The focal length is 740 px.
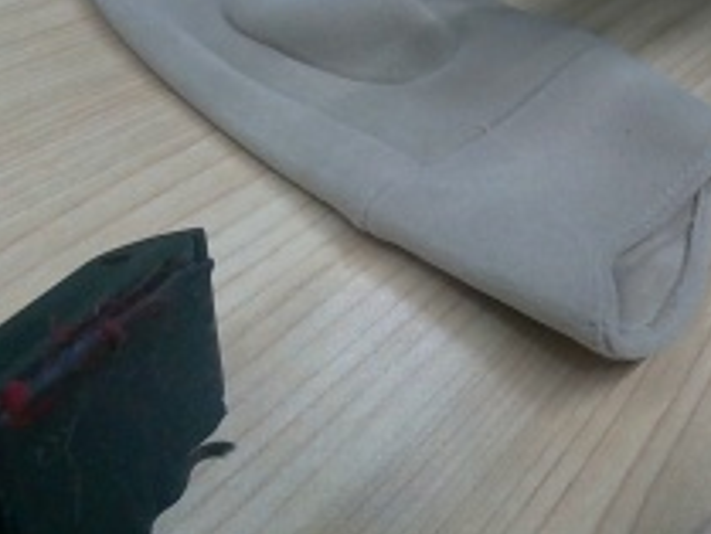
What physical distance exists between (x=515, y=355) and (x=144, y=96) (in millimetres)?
111

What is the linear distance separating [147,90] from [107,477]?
0.446 feet

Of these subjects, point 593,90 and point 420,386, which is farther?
point 593,90

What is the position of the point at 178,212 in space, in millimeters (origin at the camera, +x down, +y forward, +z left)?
(-12, 164, 36)

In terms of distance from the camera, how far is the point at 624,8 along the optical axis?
215 millimetres

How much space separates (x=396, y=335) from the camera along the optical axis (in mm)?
141

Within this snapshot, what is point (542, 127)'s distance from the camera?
178mm

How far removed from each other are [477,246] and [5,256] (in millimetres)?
91

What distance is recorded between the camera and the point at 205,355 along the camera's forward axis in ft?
0.278

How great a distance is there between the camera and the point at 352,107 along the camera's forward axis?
0.184 metres

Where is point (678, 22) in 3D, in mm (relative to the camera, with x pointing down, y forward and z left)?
(-75, 210, -98)

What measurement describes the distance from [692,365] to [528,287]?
3.5 centimetres

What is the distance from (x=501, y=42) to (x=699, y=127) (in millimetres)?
60

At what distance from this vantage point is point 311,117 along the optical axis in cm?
18.1

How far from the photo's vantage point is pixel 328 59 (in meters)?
0.194

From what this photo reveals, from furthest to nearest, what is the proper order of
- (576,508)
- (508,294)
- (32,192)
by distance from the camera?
(32,192), (508,294), (576,508)

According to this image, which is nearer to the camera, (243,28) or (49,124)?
(49,124)

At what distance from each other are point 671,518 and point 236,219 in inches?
4.05

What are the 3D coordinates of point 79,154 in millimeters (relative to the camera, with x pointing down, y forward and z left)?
(-25, 176, 59)

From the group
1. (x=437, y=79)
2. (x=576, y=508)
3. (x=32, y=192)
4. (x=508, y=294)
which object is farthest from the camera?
(x=437, y=79)

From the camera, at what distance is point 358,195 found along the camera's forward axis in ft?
0.533

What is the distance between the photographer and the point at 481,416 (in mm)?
130

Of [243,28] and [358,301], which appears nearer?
[358,301]
